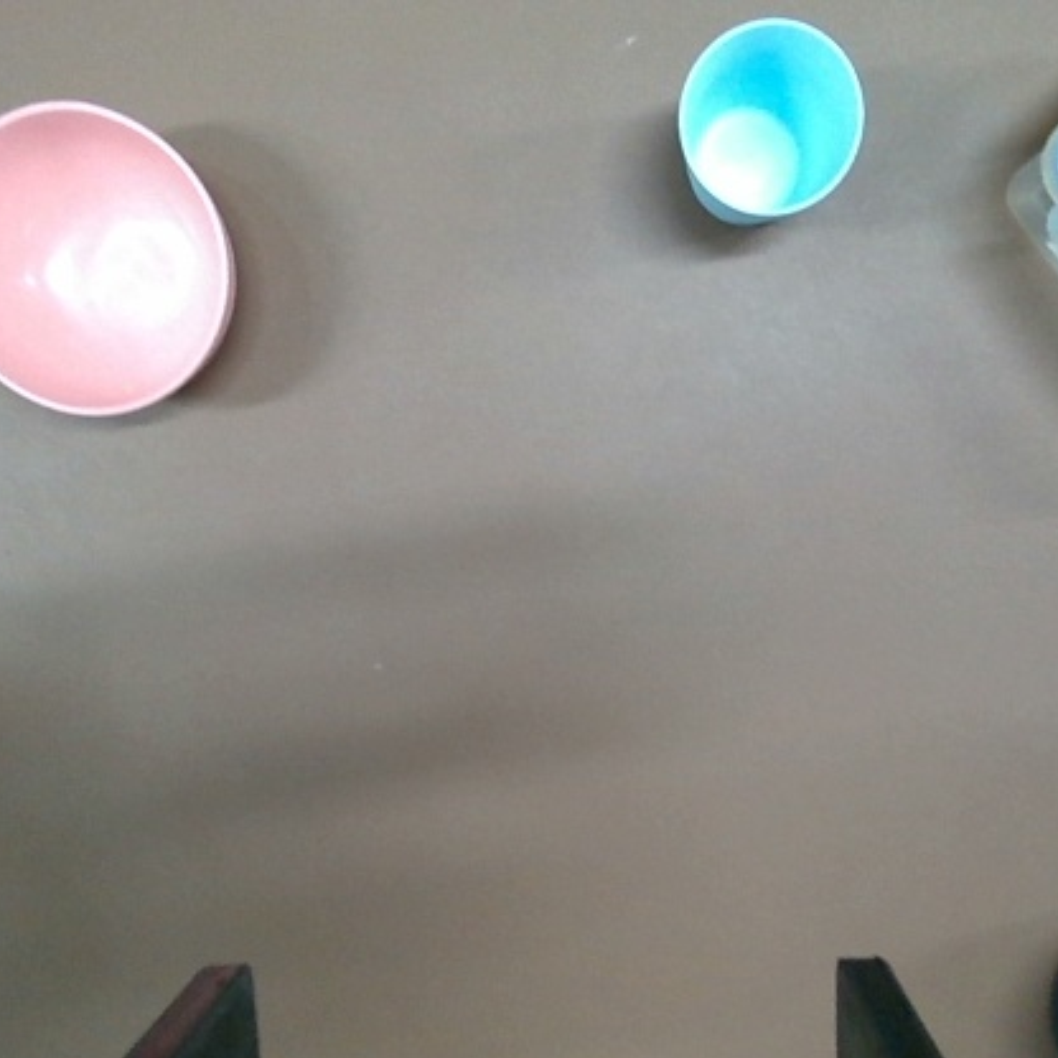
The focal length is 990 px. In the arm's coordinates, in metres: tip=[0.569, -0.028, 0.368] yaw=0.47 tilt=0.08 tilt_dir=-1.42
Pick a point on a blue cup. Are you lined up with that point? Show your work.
Blue cup: pixel (771, 108)
Where the gripper would land: (607, 591)
Offset right in the image ≈ 0.083 m
Offset up in the image ≈ 0.237 m
Image right, in the arm's axes = (cos(yaw), sin(yaw)) = (cos(0.47), sin(0.47)) = (0.892, 0.453)
Image up, in the arm's axes = (-sin(yaw), cos(yaw)) = (-0.453, 0.892)
Move = offset right × image right + offset up × image up = 0.083 × (0.892, 0.453) + 0.237 × (-0.453, 0.892) = (-0.033, 0.249) m
New position = tip + move = (0.569, -0.028) + (-0.033, 0.249) = (0.536, 0.221) m
Distance to move = √((-0.033)² + 0.249²) = 0.251 m
Lined up (within 0.02 m)? 0.251 ≥ 0.02, so no
